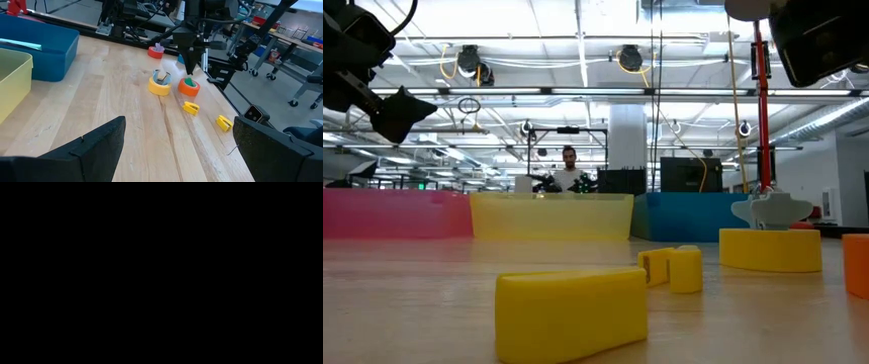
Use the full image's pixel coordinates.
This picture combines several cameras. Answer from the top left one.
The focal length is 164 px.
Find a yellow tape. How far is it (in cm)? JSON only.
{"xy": [160, 87], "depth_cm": 41.7}
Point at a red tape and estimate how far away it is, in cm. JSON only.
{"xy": [155, 50], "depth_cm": 65.1}
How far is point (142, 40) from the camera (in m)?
0.727
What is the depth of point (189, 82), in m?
0.489
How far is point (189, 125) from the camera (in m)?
0.359
